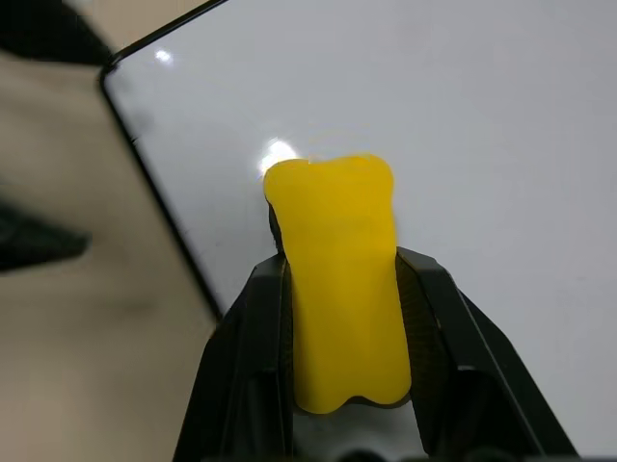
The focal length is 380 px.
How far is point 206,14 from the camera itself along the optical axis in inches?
5.46

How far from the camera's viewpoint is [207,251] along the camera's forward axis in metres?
0.107

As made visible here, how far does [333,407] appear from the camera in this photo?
0.086 m

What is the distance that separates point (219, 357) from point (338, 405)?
0.035 meters

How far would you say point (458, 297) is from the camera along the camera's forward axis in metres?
0.073

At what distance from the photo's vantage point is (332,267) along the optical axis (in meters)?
0.095

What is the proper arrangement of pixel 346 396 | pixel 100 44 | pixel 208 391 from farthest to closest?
pixel 100 44
pixel 346 396
pixel 208 391

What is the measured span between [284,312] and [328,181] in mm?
41

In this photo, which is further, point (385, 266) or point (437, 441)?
point (385, 266)

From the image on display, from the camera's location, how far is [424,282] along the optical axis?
7.9 cm

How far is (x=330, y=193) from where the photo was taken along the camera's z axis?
0.101 m

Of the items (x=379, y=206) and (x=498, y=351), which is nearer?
(x=498, y=351)

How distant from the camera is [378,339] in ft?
0.290

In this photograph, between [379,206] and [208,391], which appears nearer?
[208,391]

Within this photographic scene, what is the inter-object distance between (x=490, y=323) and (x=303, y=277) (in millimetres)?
43

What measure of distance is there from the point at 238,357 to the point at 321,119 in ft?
0.286

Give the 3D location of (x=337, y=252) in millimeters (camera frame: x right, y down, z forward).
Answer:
(9, 6, 96)

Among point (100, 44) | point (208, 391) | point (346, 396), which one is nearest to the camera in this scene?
point (208, 391)

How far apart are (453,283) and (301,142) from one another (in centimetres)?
6.8

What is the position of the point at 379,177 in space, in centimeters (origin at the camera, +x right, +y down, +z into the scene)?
(2.1, -1.5, 10.4)

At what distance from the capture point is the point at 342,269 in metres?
0.095

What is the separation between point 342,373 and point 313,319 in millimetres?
14

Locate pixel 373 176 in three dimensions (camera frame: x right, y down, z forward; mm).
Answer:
(19, -15, 104)
